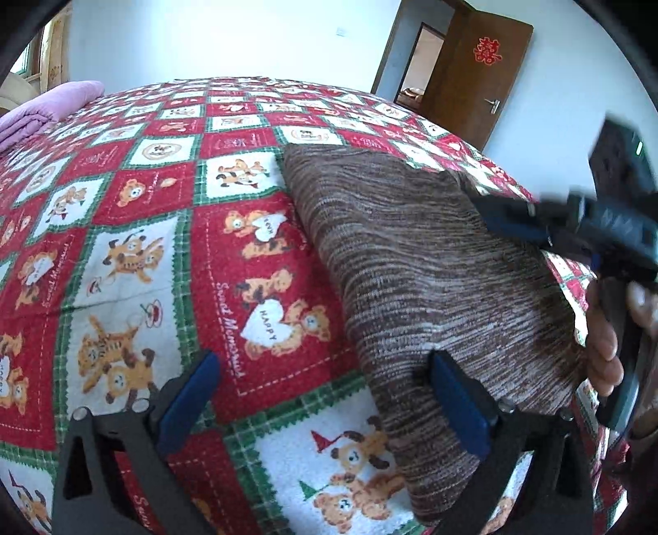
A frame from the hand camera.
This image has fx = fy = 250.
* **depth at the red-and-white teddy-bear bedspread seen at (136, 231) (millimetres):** 149
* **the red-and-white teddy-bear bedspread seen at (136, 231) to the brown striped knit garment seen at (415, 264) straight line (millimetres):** 196
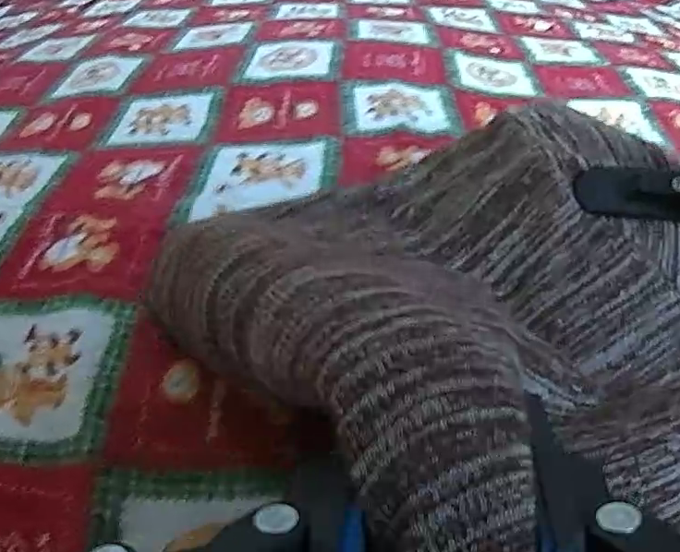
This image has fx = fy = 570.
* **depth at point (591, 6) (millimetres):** 765
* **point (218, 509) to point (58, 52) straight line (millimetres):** 565
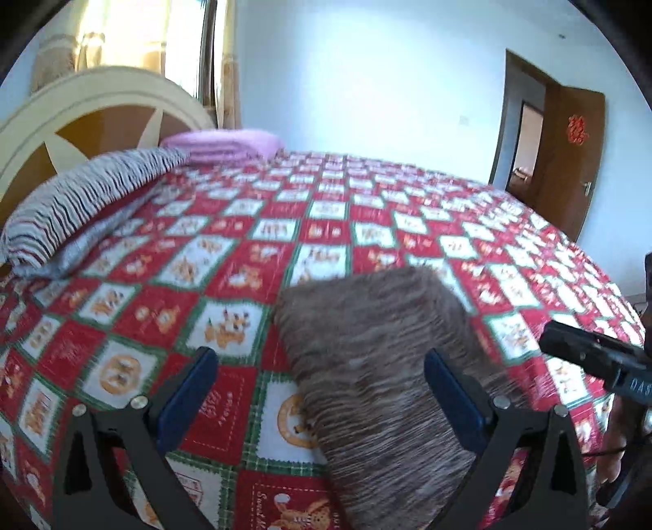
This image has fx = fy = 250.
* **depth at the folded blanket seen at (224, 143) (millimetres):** 877
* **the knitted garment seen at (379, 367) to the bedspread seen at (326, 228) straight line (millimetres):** 327
